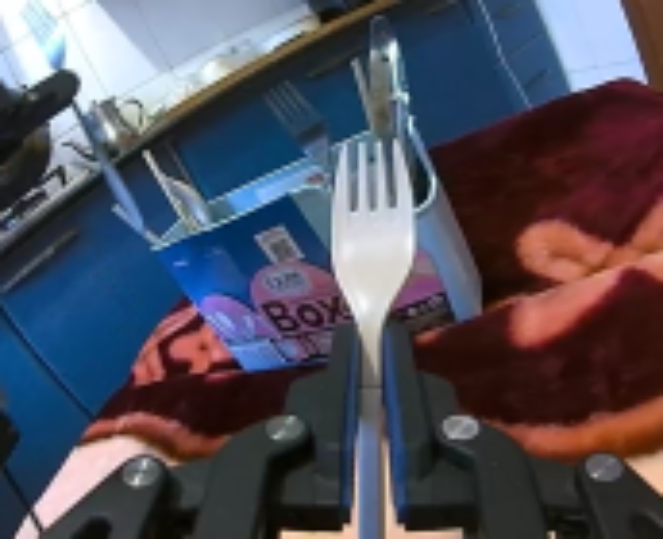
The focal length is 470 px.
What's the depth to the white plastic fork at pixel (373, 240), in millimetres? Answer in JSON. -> {"answer_mm": 138}
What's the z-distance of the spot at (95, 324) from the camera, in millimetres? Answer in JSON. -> {"answer_mm": 677}
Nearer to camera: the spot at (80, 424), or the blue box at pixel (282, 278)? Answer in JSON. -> {"answer": "blue box at pixel (282, 278)"}
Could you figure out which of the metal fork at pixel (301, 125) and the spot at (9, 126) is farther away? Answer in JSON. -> {"answer": "metal fork at pixel (301, 125)"}
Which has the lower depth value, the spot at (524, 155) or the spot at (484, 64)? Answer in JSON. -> {"answer": "spot at (524, 155)"}
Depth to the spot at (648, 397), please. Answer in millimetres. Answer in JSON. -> {"answer_mm": 154}
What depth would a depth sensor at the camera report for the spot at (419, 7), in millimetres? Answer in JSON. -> {"answer_mm": 962}
